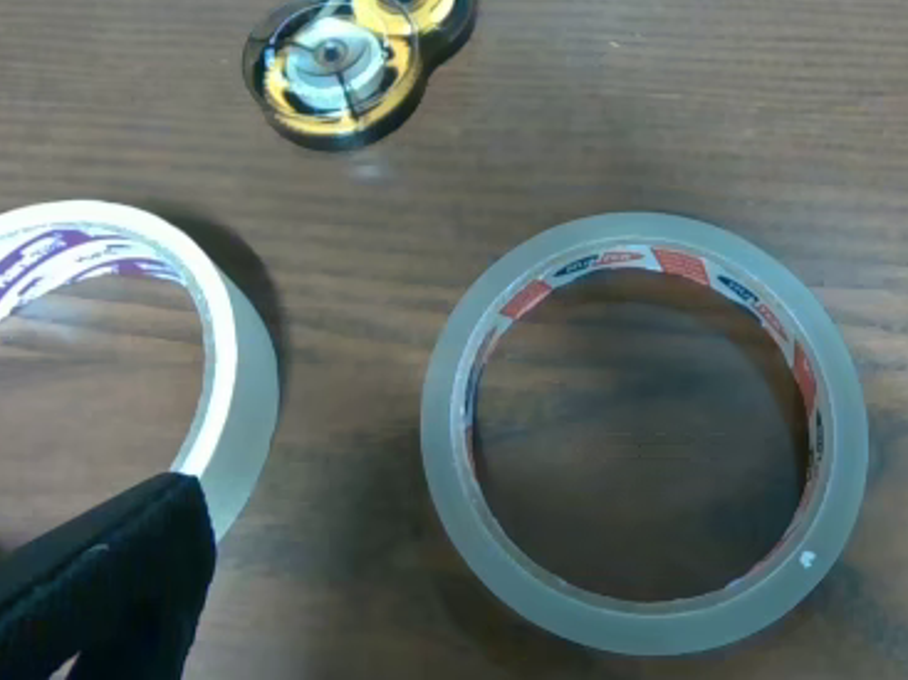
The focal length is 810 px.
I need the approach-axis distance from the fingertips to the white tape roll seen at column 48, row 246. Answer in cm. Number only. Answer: 9.6
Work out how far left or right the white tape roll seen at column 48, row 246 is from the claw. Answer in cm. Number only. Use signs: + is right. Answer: -12.3
